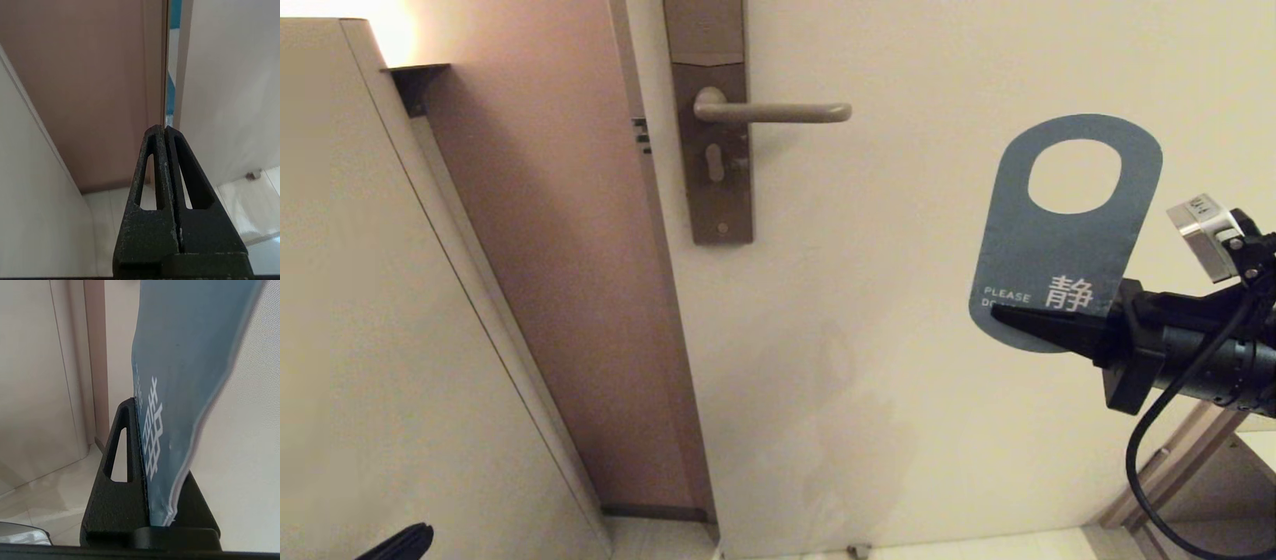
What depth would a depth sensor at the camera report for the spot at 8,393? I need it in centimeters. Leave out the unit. 73.5
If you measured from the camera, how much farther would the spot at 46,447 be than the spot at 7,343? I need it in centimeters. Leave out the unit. 32.4
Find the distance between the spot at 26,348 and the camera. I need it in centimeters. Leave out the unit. 68.9
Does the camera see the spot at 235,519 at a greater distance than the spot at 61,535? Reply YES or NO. NO
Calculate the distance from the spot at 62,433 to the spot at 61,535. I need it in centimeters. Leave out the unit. 38.0
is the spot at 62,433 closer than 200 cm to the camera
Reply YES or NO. YES
